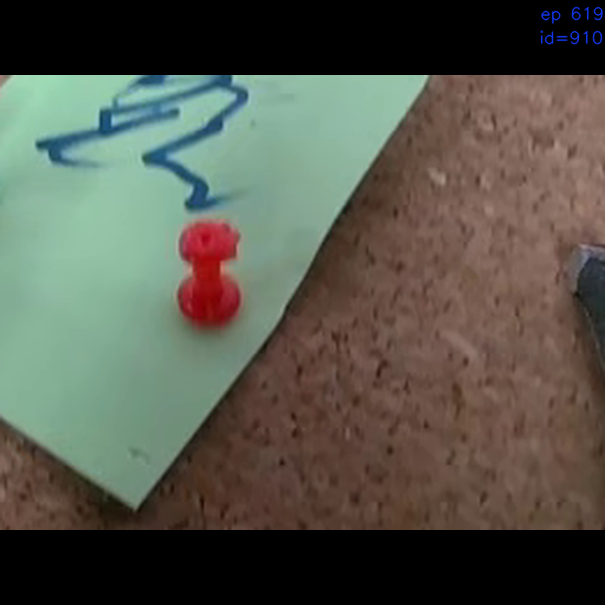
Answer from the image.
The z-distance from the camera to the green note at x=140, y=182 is 4.6 inches.
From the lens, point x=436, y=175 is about 4.7 inches away.
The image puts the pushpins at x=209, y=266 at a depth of 4.1 inches.
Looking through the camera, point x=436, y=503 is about 4.1 inches away.
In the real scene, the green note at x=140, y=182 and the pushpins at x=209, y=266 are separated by 0.8 inches, point to point.
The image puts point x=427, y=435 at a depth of 4.2 inches.
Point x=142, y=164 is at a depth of 4.6 inches.
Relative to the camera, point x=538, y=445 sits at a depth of 4.2 inches.
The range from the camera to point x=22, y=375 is 4.2 inches.
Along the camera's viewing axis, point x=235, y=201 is 4.6 inches out.
